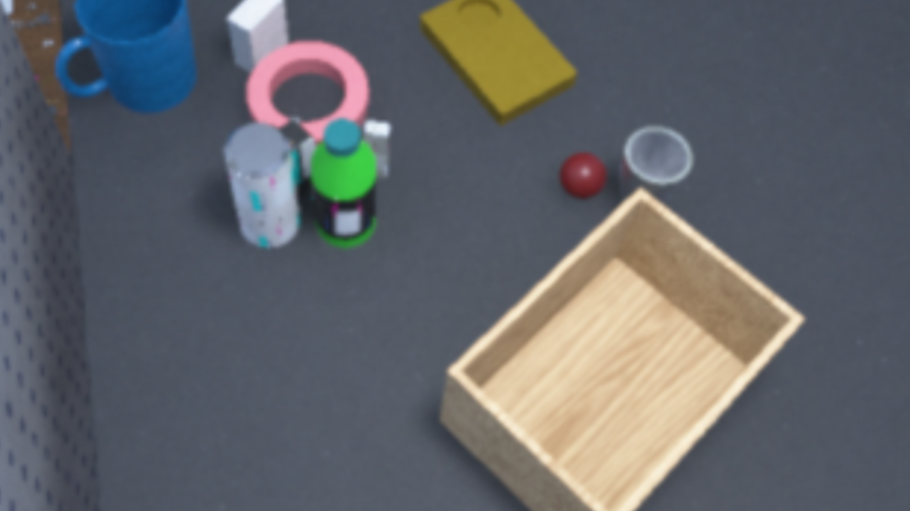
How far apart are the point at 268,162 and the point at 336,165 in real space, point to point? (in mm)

55mm

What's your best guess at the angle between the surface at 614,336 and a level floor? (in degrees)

0°

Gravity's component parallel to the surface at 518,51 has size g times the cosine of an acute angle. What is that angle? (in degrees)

90°

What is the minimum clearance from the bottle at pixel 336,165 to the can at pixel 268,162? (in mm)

15mm

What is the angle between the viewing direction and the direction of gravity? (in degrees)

27°

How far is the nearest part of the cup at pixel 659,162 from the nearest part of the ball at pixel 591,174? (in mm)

12mm

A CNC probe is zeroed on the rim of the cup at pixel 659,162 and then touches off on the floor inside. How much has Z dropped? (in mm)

82mm

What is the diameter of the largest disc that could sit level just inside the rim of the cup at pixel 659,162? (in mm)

50mm

